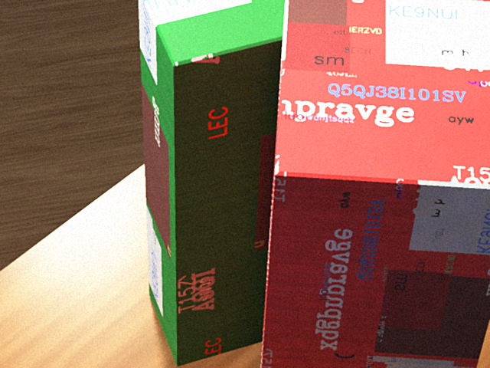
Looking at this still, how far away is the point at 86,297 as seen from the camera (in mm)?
639

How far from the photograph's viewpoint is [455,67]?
0.441 m

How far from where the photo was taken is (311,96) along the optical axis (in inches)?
17.04

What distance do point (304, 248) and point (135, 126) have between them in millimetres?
1893

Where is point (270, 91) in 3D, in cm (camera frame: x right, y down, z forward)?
(0.8, -3.0, 50.7)

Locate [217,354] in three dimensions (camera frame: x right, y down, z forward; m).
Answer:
(-0.011, 0.068, 0.623)

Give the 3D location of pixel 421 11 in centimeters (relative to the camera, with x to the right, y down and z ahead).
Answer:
(5.2, -5.0, 45.5)

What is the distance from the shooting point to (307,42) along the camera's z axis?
44.6cm

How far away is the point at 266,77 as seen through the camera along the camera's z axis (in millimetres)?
500

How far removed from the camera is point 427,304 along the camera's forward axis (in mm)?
460

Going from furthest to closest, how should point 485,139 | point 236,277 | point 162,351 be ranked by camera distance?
point 162,351 → point 236,277 → point 485,139

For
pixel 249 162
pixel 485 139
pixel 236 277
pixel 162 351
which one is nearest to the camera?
pixel 485 139

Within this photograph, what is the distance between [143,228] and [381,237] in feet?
0.789

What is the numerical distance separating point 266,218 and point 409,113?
0.459 ft

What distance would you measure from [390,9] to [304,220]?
70 mm

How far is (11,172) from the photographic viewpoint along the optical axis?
2.263 m

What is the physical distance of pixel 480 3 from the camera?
1.500 ft

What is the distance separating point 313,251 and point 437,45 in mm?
69

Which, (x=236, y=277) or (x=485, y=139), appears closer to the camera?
(x=485, y=139)

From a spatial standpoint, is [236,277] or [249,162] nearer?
[249,162]

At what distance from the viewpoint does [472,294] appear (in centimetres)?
45.4

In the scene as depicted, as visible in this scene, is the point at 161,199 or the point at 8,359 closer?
the point at 161,199

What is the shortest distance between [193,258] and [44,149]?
1.749 m
